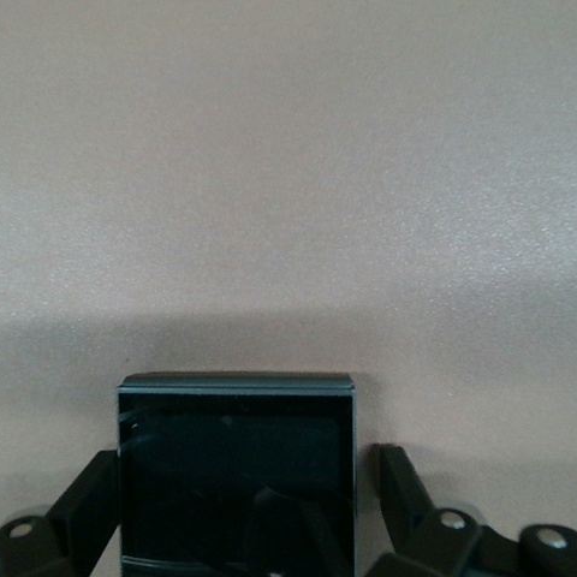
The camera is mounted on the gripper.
For the fingers to line up with the phone at [235, 475], the hand should shift 3 millimetres to the left.
The phone at [235, 475] sits 135 millimetres from the camera.
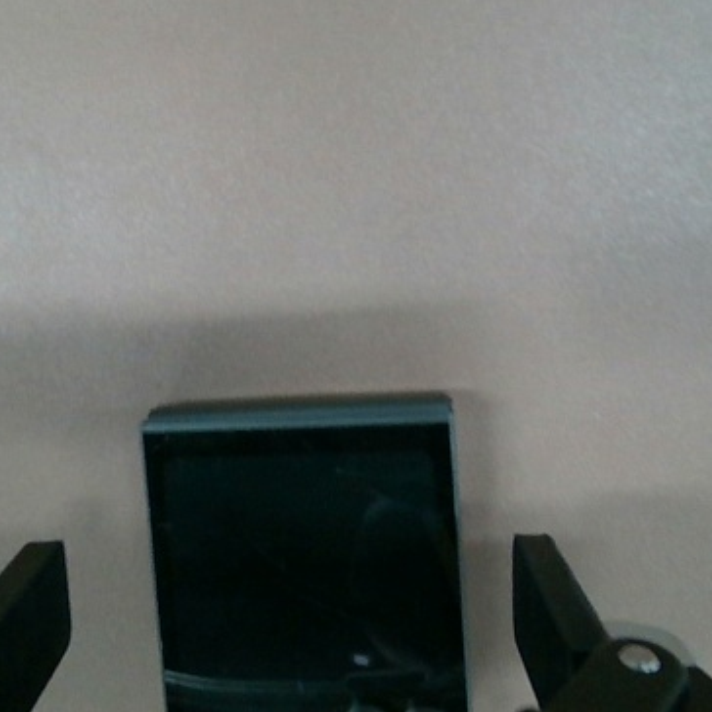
For the fingers to line up with the black glossy phone at [304, 558], the hand should shift 3 millimetres to the right.
The black glossy phone at [304, 558] sits 169 millimetres from the camera.
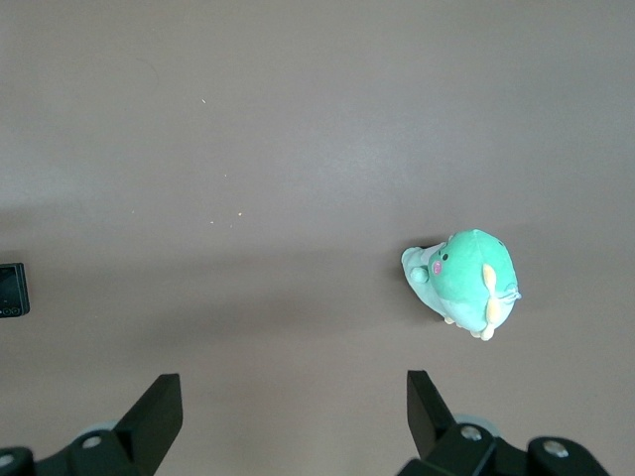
For the fingers to line up with the dinosaur at [463, 282], the hand should shift 174 millimetres to the right.
The dinosaur at [463, 282] sits 429 millimetres from the camera.
